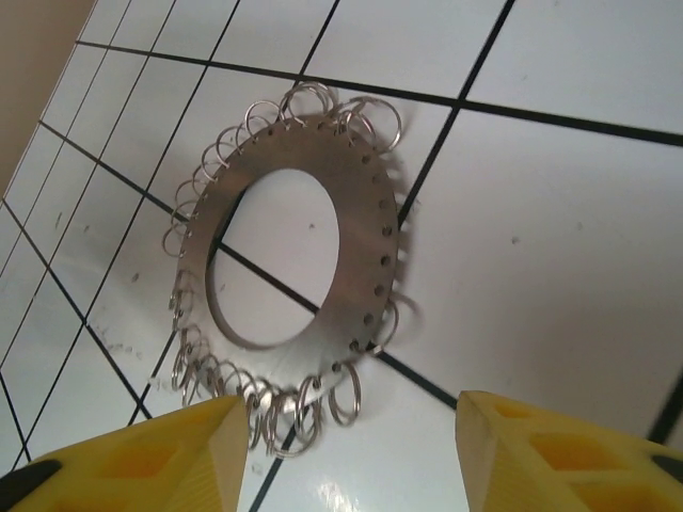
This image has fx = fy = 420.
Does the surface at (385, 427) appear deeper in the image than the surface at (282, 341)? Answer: No
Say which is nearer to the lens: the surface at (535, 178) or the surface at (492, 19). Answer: The surface at (535, 178)
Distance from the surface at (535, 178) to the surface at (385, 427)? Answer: 3.9 in
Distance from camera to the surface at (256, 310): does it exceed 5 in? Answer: Yes
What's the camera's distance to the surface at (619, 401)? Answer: 4.4 in
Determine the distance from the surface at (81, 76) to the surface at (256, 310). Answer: 15.6 in
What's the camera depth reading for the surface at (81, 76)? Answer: 17.2 in
